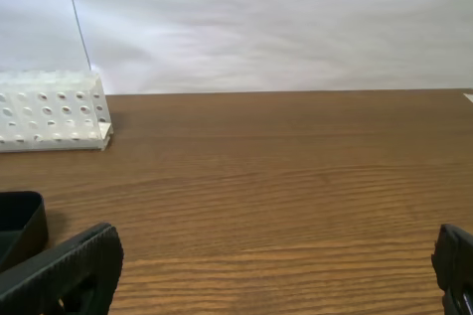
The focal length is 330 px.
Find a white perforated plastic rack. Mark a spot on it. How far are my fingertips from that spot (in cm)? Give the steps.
Where the fingertips would meet: at (280, 240), depth: about 9.8 cm
White perforated plastic rack: at (30, 110), depth: about 40.0 cm
Ahead = object depth - fingertip depth = 40.0 - 9.8 = 30.2 cm
Right of the fingertips: about -31.0 cm
Down from the fingertips: about -7.1 cm
Distance = sqrt(ahead^2 + right^2 + down^2) = sqrt(30.2^2 + (-31.0)^2 + (-7.1)^2) = 43.9 cm
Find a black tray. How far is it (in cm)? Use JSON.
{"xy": [3, 217], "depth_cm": 30.2}
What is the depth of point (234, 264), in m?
0.30
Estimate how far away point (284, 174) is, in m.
0.42
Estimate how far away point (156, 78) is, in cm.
58.9
